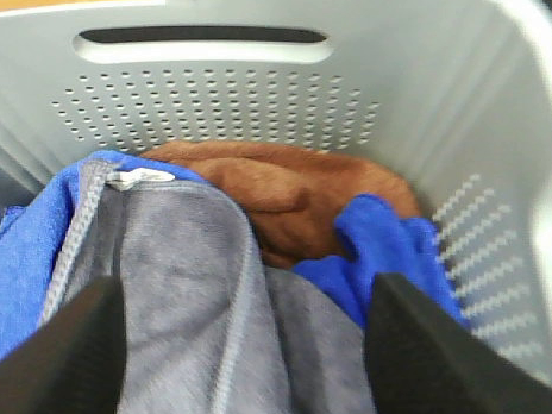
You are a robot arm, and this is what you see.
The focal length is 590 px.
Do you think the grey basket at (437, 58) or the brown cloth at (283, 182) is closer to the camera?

The closer one is the grey basket.

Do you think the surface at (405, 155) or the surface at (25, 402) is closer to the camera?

The closer one is the surface at (25, 402).

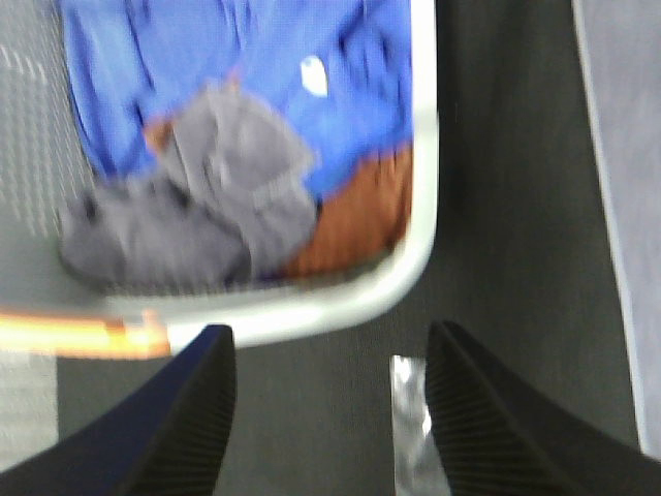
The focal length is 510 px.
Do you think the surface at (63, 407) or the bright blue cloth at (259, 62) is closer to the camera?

The closer one is the bright blue cloth at (259, 62).

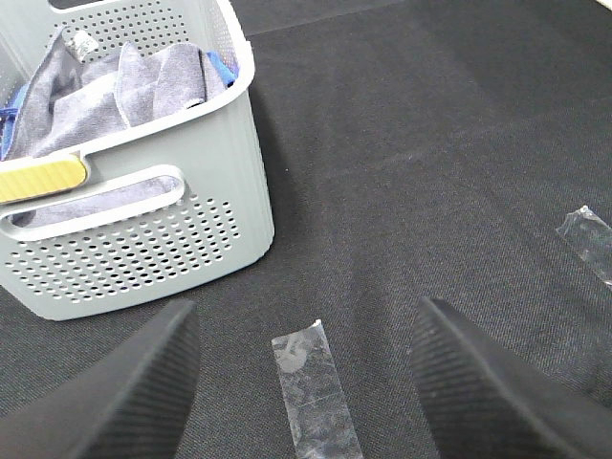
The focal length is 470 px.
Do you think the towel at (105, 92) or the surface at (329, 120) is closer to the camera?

The closer one is the towel at (105, 92).

